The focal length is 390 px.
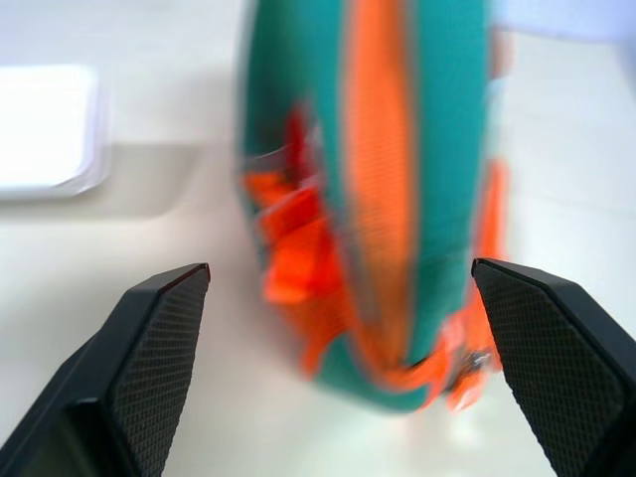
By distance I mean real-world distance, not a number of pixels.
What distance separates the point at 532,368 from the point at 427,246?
3.9cm

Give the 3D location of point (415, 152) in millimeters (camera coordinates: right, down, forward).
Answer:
(26, -22, 101)

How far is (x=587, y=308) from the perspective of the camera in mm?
69

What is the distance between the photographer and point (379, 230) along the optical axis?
4.08 inches

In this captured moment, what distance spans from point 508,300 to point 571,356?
0.023 metres

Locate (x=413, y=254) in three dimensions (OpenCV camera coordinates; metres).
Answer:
(0.027, 0.004, 0.105)

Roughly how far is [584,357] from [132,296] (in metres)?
0.079

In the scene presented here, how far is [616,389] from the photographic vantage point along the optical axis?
58 mm

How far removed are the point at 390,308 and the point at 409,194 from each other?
3.2 cm

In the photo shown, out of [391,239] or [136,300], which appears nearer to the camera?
[136,300]

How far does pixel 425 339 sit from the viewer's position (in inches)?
4.47

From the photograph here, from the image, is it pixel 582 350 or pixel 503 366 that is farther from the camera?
pixel 503 366

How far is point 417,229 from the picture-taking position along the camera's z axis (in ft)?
0.343

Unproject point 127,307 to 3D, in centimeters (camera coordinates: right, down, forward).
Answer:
(-3.4, 1.3, 7.1)

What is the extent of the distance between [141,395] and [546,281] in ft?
0.254

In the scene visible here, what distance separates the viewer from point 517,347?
0.083 meters

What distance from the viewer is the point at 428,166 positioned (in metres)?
0.102

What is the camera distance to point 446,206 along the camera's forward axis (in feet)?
0.341

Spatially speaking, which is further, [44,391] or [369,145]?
[369,145]

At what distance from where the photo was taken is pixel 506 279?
0.291 feet

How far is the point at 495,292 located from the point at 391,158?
4.2 centimetres
